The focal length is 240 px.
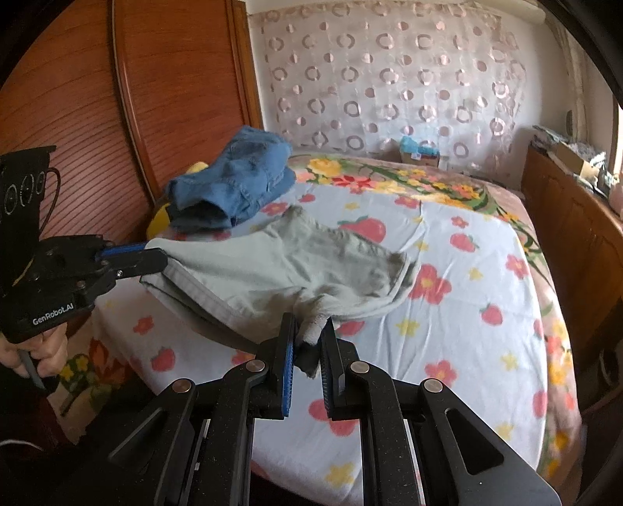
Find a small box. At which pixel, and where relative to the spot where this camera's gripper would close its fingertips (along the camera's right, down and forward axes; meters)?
[420, 158], offset (0.883, -0.801, 1.446)

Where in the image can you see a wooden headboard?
(97,117)

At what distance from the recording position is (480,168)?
150.5cm

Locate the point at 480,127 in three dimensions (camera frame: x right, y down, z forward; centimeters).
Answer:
(139.4, -103.5, 130.6)

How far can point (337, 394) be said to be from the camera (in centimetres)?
6.9

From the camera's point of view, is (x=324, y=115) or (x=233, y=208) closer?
(x=233, y=208)

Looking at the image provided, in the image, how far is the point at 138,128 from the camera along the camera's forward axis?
63.4 centimetres

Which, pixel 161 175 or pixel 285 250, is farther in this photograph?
pixel 161 175

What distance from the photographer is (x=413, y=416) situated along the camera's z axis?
2.39 inches

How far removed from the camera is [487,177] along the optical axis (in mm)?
1503

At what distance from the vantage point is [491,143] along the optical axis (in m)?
1.33

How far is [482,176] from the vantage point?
5.020ft

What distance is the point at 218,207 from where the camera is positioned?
1.185ft

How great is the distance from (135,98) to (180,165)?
1.238 feet

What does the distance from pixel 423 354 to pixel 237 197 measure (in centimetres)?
32.7

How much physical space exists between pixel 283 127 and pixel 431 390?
2.41 m

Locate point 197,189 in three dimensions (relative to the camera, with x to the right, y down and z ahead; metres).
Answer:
(-0.174, -0.110, 0.349)

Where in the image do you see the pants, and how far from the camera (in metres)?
(296, 265), 0.287 metres

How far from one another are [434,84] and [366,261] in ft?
6.33

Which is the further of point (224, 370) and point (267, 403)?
point (224, 370)
